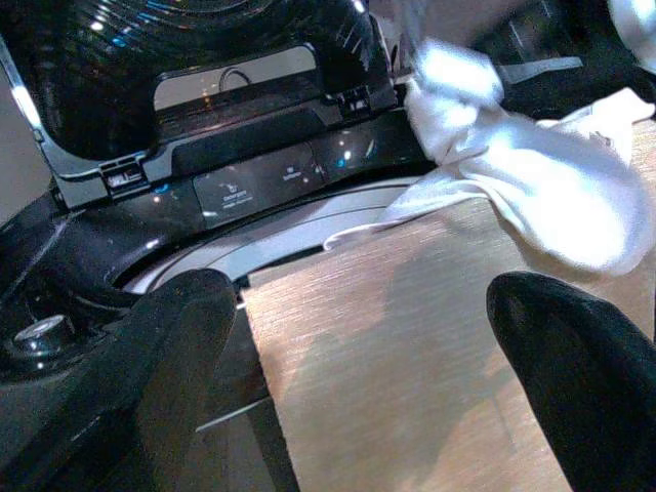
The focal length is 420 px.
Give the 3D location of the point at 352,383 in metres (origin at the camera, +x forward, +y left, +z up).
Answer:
(0.213, -0.010, -0.073)

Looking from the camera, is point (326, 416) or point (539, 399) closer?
point (539, 399)

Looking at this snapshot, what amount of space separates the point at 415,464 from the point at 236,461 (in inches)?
4.18

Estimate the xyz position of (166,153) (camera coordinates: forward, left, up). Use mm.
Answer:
(557, 223, 120)

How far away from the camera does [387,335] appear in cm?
21.6

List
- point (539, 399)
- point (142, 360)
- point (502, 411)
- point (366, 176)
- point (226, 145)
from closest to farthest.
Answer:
point (142, 360), point (539, 399), point (502, 411), point (226, 145), point (366, 176)

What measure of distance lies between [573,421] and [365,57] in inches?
24.89

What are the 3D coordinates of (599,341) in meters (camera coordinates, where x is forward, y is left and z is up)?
(0.066, -0.043, -0.016)

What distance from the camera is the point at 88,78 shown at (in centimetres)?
48.5

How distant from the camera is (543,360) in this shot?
81mm

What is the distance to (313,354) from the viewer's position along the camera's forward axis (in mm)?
203

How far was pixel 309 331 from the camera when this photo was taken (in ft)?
0.66

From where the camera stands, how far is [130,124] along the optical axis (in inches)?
20.59

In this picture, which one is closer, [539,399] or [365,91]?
[539,399]

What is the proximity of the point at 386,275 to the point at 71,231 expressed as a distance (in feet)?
1.35

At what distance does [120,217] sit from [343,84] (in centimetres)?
36.9

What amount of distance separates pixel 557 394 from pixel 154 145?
0.57m

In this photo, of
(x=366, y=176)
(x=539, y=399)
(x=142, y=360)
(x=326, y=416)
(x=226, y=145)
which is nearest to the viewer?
(x=142, y=360)

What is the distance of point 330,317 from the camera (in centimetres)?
20.4

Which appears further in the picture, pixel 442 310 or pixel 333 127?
pixel 333 127

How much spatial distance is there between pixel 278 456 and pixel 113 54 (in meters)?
0.49

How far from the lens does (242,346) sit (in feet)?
0.64

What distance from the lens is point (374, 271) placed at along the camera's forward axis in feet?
0.69
